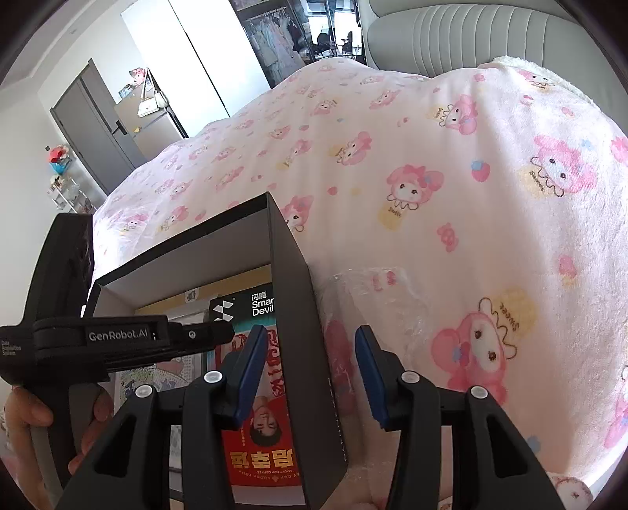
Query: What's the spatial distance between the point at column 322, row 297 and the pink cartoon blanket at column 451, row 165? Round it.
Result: 22 cm
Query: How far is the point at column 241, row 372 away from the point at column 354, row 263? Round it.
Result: 19 cm
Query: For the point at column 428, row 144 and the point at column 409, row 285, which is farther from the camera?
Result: The point at column 428, row 144
